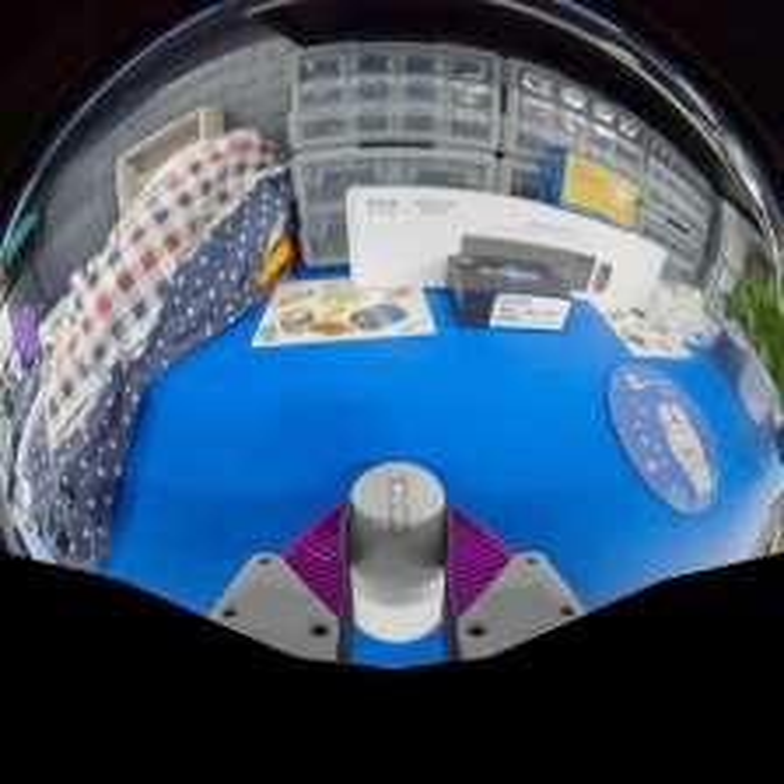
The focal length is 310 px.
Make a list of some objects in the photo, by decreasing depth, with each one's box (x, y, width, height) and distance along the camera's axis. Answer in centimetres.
1. sticker sheet: [252, 280, 186, 66], 36.6 cm
2. sticker sheet: [595, 301, 98, 59], 35.2 cm
3. gray plastic drawer cabinet: [290, 147, 207, 119], 33.4 cm
4. gray plastic drawer cabinet: [497, 158, 45, 42], 32.4 cm
5. black box: [448, 256, 122, 76], 30.5 cm
6. blue and yellow box: [542, 147, 95, 81], 27.0 cm

